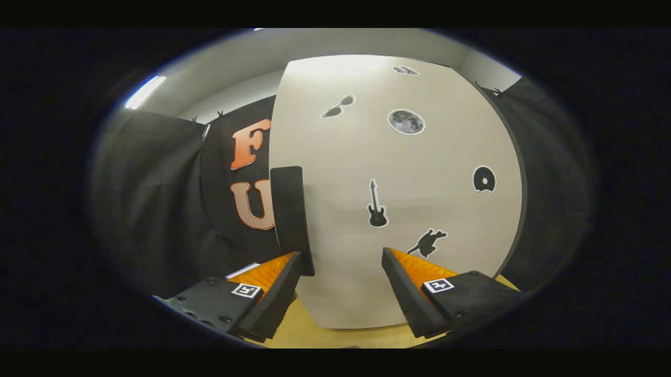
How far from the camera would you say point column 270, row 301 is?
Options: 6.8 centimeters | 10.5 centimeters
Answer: 6.8 centimeters
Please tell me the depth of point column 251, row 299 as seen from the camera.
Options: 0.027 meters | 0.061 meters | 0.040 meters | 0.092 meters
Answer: 0.061 meters
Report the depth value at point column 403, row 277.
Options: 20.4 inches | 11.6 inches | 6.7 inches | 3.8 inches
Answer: 3.8 inches
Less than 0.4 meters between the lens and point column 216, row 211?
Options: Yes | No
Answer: No
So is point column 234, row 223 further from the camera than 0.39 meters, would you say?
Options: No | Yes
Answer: Yes
